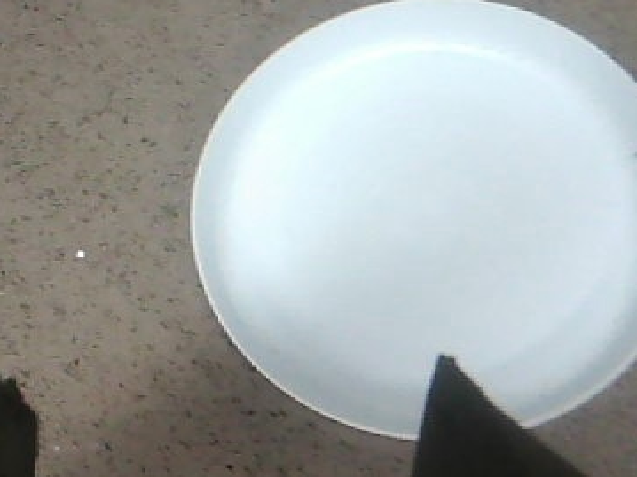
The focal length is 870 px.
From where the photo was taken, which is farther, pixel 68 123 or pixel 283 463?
pixel 68 123

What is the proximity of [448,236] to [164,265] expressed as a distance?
115 mm

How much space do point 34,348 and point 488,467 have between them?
28.2 centimetres

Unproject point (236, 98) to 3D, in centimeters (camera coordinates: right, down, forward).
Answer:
(-3.4, -5.8, 35.8)

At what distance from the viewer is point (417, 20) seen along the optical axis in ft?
1.221

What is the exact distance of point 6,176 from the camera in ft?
1.229

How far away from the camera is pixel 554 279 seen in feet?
1.126

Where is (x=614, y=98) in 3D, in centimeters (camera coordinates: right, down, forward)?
(11.4, -5.4, 35.5)

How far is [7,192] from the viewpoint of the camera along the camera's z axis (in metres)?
0.372

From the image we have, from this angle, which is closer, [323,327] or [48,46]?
[323,327]

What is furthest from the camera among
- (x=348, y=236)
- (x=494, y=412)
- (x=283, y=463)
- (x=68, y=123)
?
(x=68, y=123)

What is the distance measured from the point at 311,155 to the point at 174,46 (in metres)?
0.086

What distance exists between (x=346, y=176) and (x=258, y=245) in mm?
47

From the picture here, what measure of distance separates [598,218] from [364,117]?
100 mm

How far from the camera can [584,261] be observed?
1.130ft

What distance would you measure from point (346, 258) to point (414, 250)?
0.087 feet

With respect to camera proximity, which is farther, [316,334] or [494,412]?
[316,334]

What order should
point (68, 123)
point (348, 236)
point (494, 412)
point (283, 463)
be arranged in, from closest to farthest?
point (494, 412) < point (283, 463) < point (348, 236) < point (68, 123)

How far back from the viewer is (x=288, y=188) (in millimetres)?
360

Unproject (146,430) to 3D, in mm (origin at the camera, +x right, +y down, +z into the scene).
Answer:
(-67, 74, 332)

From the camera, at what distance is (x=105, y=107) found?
0.385 m

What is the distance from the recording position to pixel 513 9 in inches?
14.42

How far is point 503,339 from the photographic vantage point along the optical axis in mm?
336
